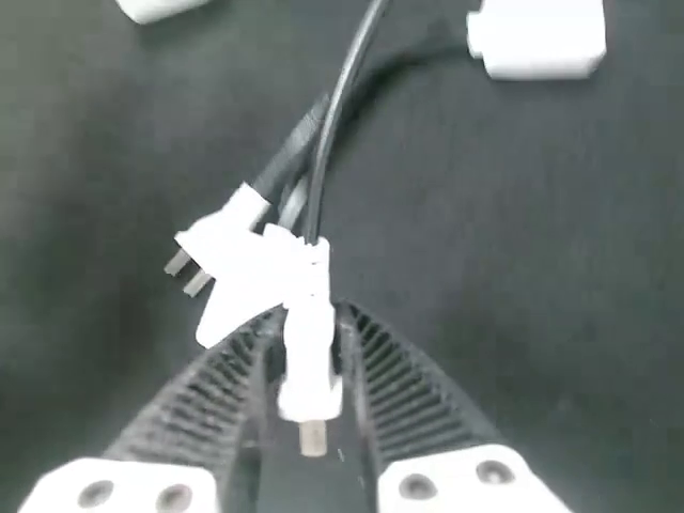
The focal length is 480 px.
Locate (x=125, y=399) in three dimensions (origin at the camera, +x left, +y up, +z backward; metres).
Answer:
(0.085, -0.061, -0.198)

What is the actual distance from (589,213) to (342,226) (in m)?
0.110

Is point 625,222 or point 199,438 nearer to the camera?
point 199,438

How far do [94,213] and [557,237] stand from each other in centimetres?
20.3

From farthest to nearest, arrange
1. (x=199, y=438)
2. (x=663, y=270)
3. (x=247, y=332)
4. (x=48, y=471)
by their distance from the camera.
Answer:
(x=663, y=270) > (x=48, y=471) > (x=247, y=332) > (x=199, y=438)

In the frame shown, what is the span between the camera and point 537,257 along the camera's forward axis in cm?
21.3

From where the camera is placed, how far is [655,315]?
20.9cm

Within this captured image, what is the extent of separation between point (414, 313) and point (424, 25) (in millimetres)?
138

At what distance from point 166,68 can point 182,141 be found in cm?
3.7

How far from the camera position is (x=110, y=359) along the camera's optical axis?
0.200 metres

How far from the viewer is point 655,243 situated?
0.707 ft

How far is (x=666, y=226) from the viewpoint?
21.7cm

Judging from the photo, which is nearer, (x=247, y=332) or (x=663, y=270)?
(x=247, y=332)

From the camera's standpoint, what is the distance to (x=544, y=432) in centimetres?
19.9

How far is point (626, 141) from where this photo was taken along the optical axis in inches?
8.85

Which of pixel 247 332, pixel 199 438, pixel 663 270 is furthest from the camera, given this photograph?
pixel 663 270

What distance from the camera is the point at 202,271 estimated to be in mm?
206

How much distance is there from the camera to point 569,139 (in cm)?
22.4

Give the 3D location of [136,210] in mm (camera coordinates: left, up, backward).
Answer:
(87, 17, -213)

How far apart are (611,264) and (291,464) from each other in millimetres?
160

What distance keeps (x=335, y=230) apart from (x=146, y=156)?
9.1 cm

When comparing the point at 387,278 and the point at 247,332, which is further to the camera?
the point at 387,278

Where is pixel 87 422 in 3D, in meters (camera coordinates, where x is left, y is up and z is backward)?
(0.100, -0.070, -0.195)
